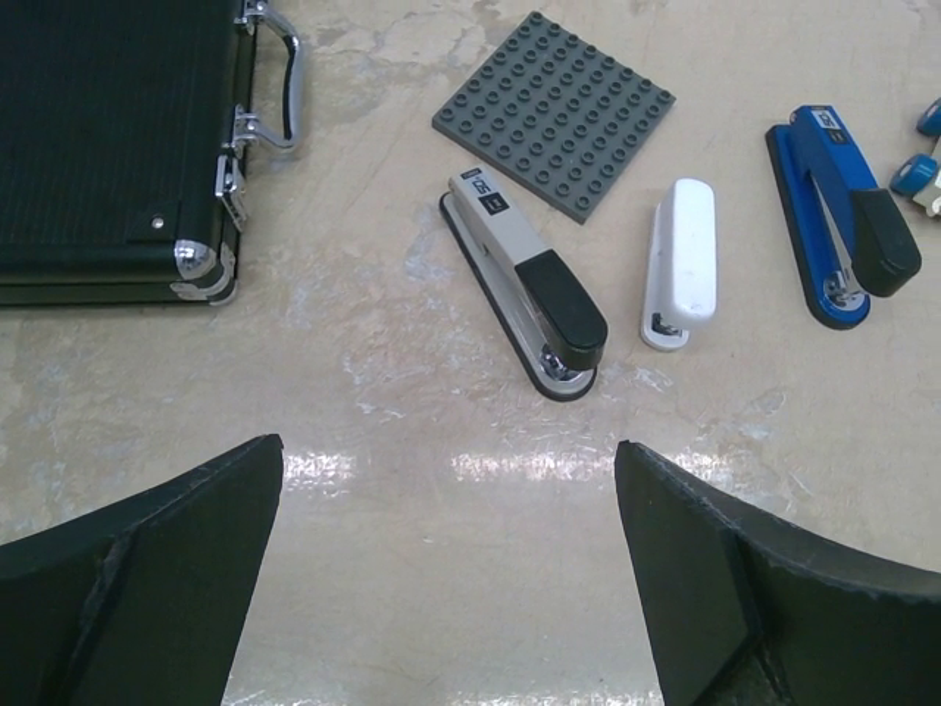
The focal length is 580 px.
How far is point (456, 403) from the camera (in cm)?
34.3
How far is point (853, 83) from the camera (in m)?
0.444
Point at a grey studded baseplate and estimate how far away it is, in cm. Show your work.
Pixel: (550, 111)
Edges: (484, 64), (628, 161)
Span in pixels = √((628 − 484)² + (161 − 64)²) = 174 px
True span ≈ 12.5 cm
Distance = focal length × true span / span in pixels = 580 × 12.5 / 174 = 41.7 cm
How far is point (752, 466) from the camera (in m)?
0.346
